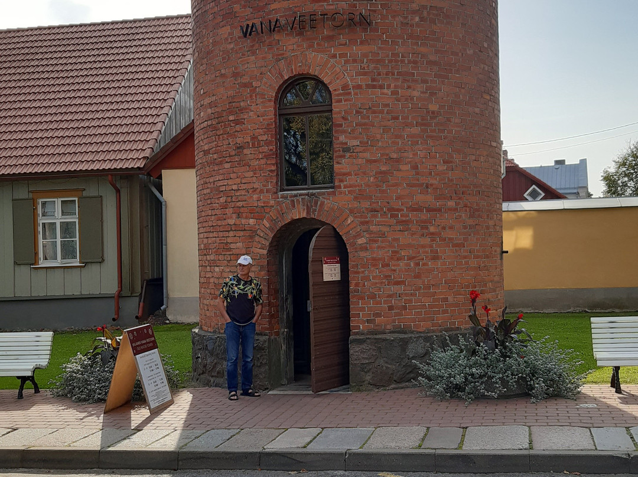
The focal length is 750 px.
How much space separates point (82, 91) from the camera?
21.3 m

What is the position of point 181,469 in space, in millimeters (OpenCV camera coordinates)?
(-1341, 2253, 7309)

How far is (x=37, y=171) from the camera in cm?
1881

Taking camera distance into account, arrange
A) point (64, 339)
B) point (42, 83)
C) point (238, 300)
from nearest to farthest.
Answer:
point (238, 300) → point (64, 339) → point (42, 83)

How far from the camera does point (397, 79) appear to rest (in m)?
10.2

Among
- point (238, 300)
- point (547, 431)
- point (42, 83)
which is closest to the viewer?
point (547, 431)

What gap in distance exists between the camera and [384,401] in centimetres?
930

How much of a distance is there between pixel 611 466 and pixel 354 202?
16.3 ft

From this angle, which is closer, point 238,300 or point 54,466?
point 54,466

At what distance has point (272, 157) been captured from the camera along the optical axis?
416 inches

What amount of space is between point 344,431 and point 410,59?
521cm

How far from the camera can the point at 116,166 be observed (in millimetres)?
18547

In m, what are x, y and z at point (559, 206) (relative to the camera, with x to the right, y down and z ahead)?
(6.40, -0.86, 19.95)

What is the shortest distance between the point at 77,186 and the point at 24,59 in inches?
234

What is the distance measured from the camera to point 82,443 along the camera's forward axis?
7.88m

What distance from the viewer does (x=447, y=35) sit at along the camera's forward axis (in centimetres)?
1050

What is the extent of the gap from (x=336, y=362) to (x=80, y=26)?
17.7m

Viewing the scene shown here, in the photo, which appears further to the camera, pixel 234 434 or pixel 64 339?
pixel 64 339

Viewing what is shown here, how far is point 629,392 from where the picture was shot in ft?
29.9

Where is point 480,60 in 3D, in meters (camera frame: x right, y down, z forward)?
(2.35, -2.59, 10.89)

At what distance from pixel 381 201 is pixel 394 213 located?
0.80 feet

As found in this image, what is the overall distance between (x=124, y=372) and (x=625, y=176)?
5136cm

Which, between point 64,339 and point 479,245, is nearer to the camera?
point 479,245
